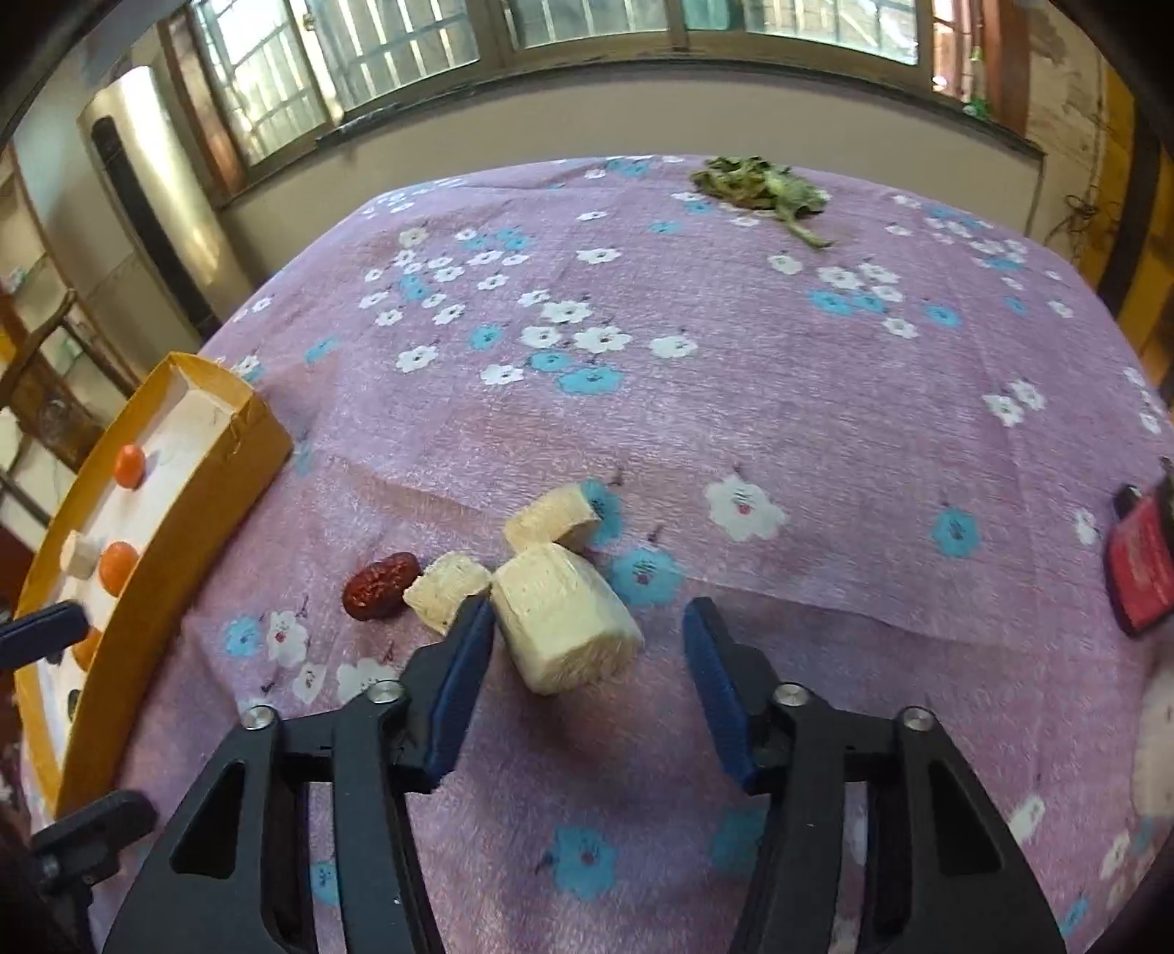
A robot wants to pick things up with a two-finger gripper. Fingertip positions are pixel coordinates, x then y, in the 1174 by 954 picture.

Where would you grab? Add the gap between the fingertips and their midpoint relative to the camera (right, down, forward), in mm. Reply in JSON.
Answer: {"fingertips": [[482, 623], [650, 570]], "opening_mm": 52, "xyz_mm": [-5, 32, 128]}

